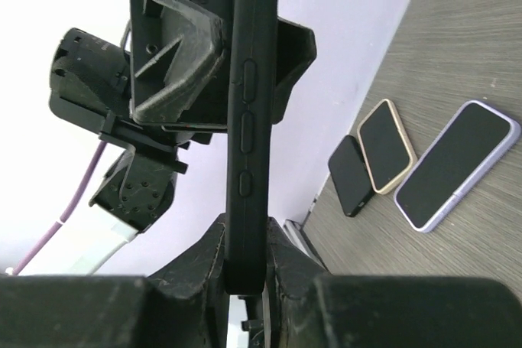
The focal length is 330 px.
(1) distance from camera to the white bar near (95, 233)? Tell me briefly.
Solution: Depth: 306 mm.
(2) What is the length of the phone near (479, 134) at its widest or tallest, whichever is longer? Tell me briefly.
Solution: 150 mm, roughly.
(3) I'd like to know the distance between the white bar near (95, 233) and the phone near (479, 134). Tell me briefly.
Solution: ~401 mm
